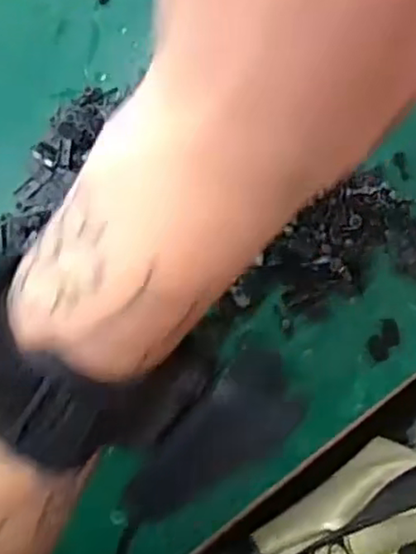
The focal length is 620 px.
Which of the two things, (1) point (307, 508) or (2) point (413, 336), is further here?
(1) point (307, 508)

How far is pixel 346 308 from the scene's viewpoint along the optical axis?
0.321 metres

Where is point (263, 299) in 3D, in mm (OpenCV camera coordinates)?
(30, 10, 327)

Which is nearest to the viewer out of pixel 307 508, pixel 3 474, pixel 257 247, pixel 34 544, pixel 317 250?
pixel 257 247

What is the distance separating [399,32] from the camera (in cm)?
11.0

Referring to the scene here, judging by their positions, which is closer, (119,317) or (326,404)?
(119,317)

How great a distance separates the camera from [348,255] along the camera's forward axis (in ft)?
1.033

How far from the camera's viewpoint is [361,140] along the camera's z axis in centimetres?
13.9

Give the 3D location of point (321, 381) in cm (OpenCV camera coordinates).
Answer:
(5.9, 5.2, 32.8)

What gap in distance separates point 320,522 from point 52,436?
0.744ft

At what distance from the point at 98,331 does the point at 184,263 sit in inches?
1.17

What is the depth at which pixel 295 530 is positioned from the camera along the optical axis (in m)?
0.365

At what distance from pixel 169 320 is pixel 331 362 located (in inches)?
6.82

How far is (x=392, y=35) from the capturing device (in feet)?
0.361

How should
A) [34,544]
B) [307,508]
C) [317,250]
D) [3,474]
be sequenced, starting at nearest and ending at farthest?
[3,474] < [34,544] < [317,250] < [307,508]

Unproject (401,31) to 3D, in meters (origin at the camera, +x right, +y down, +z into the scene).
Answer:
(0.037, -0.046, 0.110)

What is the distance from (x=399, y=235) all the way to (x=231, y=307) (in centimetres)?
9.5

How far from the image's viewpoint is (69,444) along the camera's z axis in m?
0.181

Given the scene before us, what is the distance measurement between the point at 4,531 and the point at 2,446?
0.031 metres

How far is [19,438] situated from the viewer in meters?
0.185

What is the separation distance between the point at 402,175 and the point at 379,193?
0.018m

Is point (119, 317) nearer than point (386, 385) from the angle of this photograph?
Yes

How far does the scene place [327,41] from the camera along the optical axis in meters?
0.111
